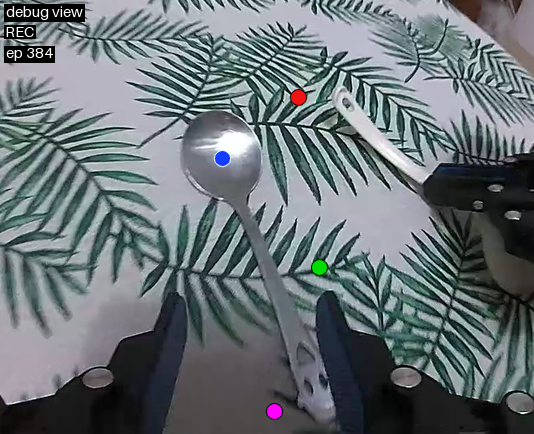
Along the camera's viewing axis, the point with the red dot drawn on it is 258 mm out.
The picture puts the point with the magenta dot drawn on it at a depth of 152 mm.
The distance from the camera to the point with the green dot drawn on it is 192 mm.
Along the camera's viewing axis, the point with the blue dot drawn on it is 195 mm out.
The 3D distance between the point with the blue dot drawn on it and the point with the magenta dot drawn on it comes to 122 mm.
